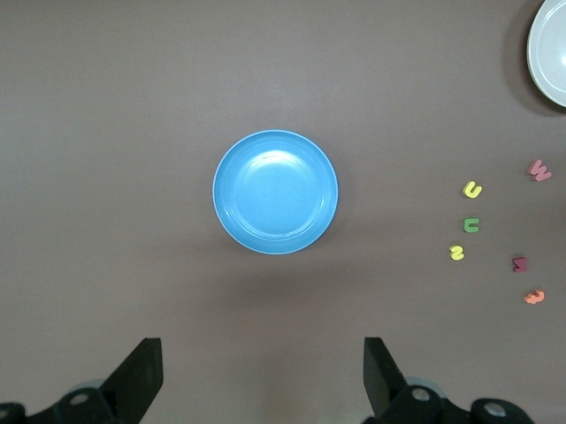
From the lens, the spot at (x=108, y=359) is about 0.614 meters away.
The 3D distance between the spot at (x=52, y=138) and the spot at (x=183, y=362) comes to 0.440 meters.
Looking through the camera, the spot at (x=423, y=380) is about 0.623 meters away.
